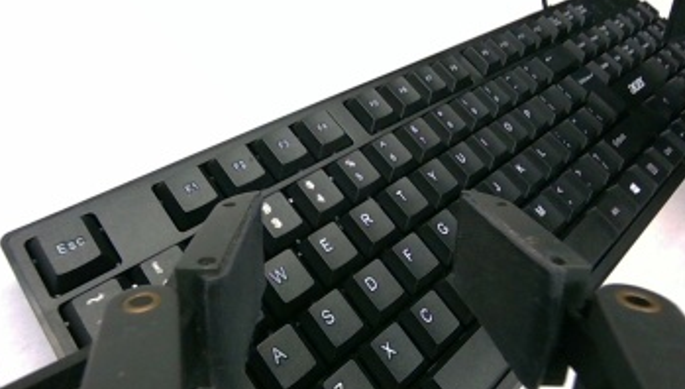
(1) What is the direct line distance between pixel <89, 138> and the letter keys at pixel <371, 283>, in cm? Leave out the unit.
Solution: 11.9
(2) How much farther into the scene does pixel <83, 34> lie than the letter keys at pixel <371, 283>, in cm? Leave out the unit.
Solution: 4.5
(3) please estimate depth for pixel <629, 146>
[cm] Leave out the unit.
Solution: 22.5
